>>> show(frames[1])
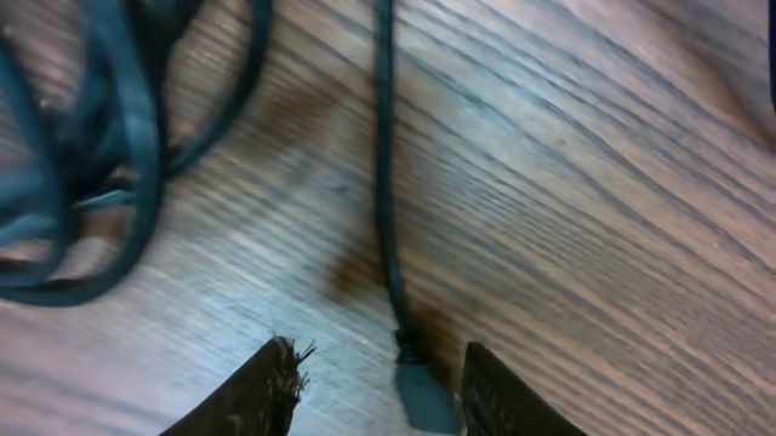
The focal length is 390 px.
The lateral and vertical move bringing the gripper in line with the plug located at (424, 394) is 12 mm right and 28 mm down.
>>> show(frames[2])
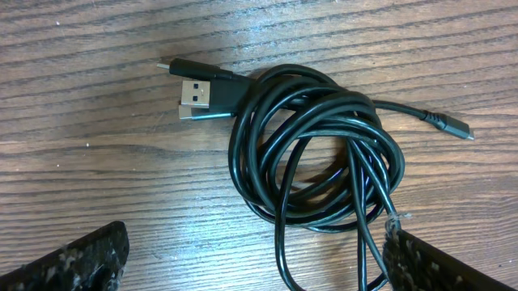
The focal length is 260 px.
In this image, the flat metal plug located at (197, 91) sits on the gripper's left.
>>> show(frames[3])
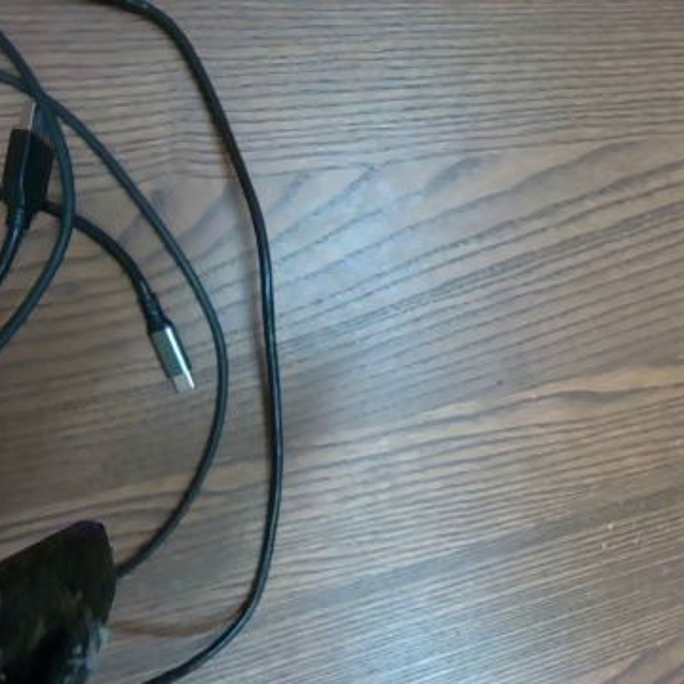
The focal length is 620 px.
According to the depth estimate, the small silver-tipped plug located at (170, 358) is 261 mm from the camera.
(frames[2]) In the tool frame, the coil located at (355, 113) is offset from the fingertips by 48 mm right, 29 mm up and 54 mm forward.
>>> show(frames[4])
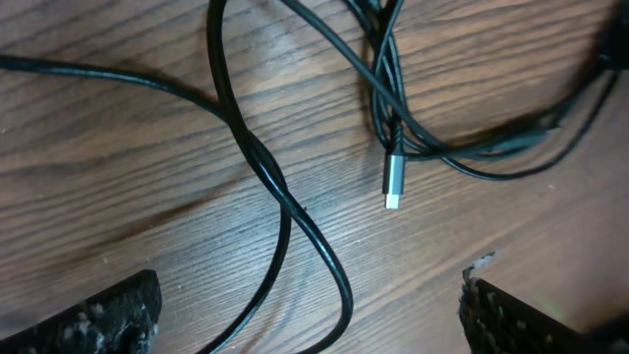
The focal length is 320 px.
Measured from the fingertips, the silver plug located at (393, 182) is 91 mm away.
